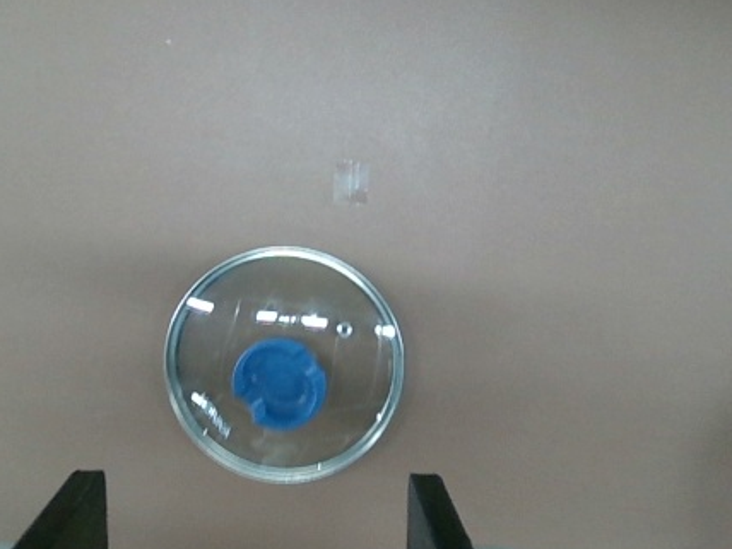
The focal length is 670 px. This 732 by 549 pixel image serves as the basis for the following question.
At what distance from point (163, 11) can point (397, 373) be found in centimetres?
30.4

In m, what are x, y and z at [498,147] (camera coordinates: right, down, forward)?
(0.091, -0.088, 0.467)

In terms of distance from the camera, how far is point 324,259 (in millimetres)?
470

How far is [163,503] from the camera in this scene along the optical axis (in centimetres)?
49.0

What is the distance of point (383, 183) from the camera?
0.466 meters

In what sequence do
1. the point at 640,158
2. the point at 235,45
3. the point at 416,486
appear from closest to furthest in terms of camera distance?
the point at 416,486 < the point at 235,45 < the point at 640,158

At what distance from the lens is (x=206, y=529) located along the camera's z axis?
1.625ft

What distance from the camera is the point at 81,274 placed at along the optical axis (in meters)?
0.462

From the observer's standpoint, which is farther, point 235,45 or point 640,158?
point 640,158

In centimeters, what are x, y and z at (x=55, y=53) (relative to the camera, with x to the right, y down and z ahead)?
(-21.7, -15.5, 43.8)

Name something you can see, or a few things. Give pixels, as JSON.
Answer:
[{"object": "glass lid", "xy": [284, 387]}]

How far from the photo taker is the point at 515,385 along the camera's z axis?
49.2 centimetres

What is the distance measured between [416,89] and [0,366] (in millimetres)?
363

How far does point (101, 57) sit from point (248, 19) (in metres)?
0.107

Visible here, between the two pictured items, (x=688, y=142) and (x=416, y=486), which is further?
(x=688, y=142)

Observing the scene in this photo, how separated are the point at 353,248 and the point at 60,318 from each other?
21.9 centimetres

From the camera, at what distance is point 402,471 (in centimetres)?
49.7

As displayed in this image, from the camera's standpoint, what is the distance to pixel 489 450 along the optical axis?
49.8 centimetres
